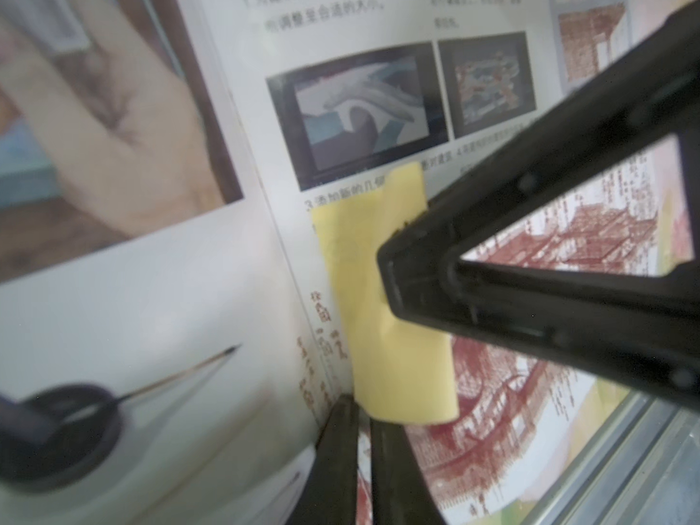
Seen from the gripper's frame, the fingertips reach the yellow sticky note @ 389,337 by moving 0.6cm right, 2.1cm up and 0.7cm forward.
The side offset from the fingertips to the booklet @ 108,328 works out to 5.1cm left.
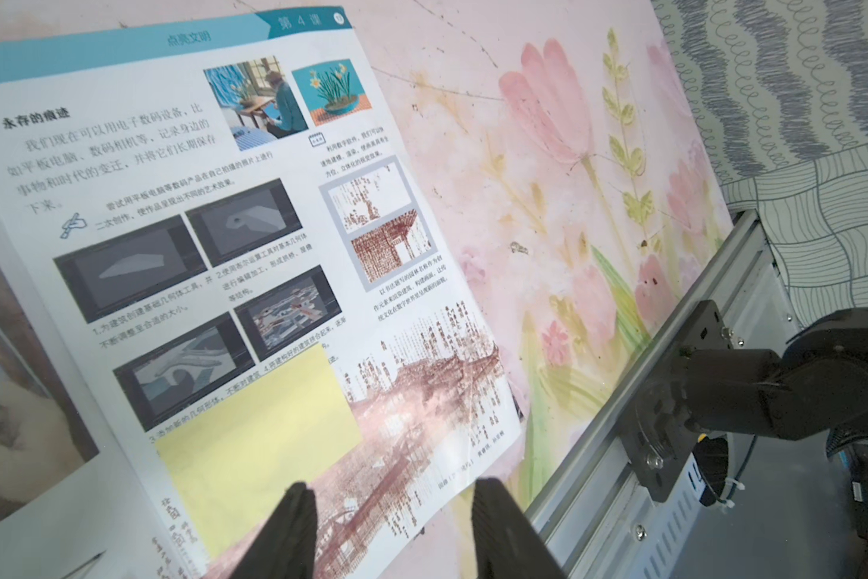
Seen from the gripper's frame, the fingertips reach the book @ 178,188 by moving 9.4cm left, 4.3cm up and 10.7cm forward.
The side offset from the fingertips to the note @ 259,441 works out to 6.0cm left.
